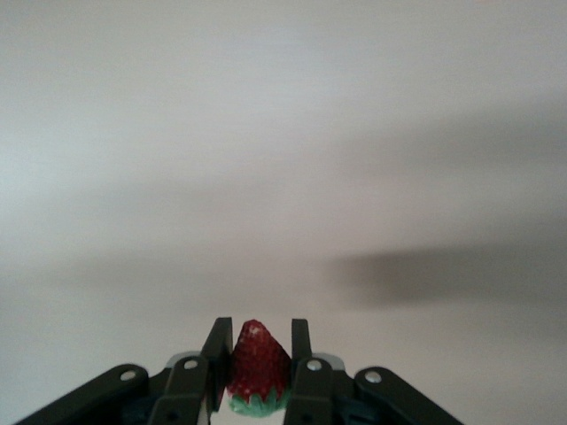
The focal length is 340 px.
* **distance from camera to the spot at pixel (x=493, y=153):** 19.7 cm.
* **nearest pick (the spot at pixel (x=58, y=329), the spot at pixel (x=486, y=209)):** The spot at pixel (x=486, y=209).
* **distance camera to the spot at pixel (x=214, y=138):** 24.8 cm.
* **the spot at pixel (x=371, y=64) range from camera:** 20.3 cm.
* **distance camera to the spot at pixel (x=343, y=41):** 20.4 cm.
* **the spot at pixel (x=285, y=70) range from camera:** 21.9 cm.
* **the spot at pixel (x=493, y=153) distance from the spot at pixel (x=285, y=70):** 13.5 cm.
